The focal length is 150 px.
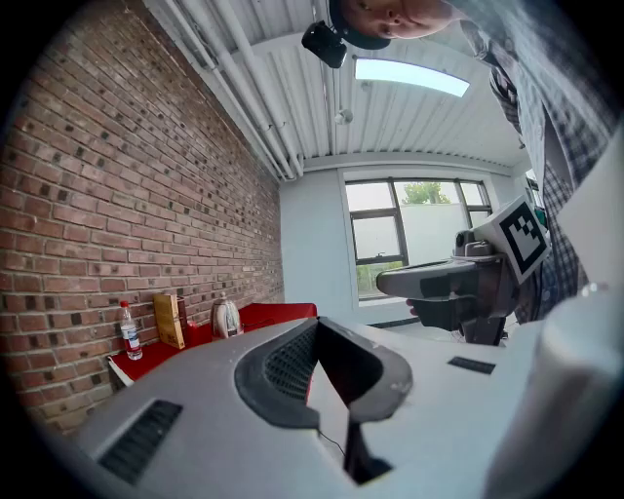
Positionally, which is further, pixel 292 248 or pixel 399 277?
pixel 292 248

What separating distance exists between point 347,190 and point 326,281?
66.63 inches

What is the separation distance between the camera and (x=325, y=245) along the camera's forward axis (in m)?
2.269

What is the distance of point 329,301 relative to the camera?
2.153 metres

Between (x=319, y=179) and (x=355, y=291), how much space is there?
1.942 metres

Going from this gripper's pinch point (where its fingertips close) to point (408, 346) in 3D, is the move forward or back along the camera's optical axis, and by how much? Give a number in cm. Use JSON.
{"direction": "back", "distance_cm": 5.3}

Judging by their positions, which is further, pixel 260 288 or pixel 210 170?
pixel 260 288

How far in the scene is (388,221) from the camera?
8.078 feet

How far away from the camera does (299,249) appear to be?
2295 millimetres

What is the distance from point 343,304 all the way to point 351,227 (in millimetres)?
1269

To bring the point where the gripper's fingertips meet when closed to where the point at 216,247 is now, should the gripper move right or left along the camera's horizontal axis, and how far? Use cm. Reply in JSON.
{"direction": "left", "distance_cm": 72.0}

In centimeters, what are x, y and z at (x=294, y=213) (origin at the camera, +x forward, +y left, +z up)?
(237.8, 32.1, 54.2)

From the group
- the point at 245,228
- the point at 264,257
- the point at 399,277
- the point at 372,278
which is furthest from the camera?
the point at 372,278

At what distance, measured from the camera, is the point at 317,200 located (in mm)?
2375

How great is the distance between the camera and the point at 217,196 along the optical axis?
0.992 metres

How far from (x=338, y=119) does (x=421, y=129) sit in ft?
5.059

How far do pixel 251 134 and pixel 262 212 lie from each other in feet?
3.123

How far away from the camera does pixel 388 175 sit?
250.3cm

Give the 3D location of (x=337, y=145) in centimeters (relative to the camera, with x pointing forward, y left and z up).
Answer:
(209.9, -37.7, 163.7)

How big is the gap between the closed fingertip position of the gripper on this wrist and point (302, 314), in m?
0.999

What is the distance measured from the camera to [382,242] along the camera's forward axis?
2424 mm

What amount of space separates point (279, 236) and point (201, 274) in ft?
5.078

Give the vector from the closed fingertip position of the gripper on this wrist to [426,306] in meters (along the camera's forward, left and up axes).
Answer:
(0.034, -0.125, -0.018)

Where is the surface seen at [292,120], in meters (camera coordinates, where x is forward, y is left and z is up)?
(1.540, 0.275, 1.623)

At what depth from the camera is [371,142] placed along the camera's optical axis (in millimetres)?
2035

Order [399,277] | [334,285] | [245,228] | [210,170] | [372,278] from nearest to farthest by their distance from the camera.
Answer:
[399,277] → [210,170] → [245,228] → [334,285] → [372,278]
